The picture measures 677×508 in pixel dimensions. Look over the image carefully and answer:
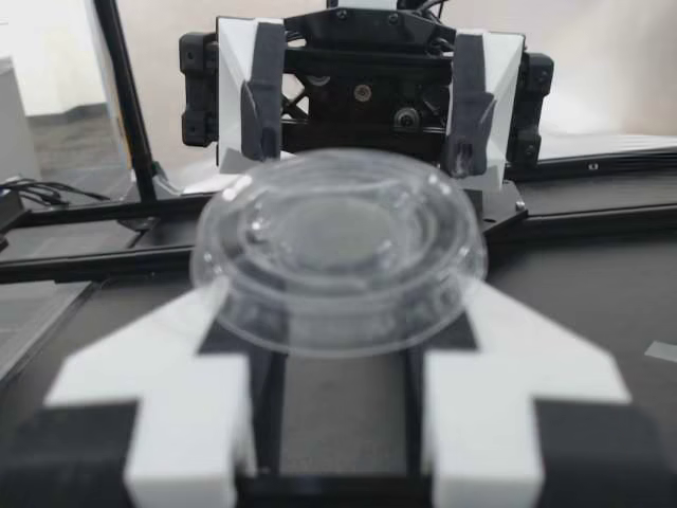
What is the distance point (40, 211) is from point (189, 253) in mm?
326

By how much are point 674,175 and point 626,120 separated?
0.561ft

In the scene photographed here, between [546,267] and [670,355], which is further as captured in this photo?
[546,267]

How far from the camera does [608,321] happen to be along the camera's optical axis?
46.8 cm

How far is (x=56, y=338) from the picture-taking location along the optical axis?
56.3 centimetres

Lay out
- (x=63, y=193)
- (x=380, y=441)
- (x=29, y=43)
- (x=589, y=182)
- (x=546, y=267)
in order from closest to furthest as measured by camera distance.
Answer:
(x=380, y=441)
(x=546, y=267)
(x=589, y=182)
(x=63, y=193)
(x=29, y=43)

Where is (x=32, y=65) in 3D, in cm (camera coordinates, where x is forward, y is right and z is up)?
(307.6, -138.7, 90.9)

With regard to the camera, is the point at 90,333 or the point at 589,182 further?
the point at 589,182

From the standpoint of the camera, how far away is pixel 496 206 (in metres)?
0.609

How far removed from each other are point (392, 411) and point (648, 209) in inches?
12.46

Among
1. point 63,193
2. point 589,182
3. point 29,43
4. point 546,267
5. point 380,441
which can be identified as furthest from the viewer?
point 29,43

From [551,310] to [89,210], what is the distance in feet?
2.007

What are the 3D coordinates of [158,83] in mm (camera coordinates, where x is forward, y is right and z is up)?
(854, -225, 229)

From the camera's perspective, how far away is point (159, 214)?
2.761 ft

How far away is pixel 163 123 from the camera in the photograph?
874mm

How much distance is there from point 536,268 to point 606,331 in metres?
0.113

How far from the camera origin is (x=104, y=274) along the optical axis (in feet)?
2.266

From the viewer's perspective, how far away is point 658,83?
0.826m

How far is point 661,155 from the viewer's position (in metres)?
0.718

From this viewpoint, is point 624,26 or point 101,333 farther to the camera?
point 624,26

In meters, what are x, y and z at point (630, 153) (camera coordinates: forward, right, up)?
(0.727, 0.319, 0.119)

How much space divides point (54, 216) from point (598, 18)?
72.2 cm

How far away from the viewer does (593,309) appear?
0.486 m
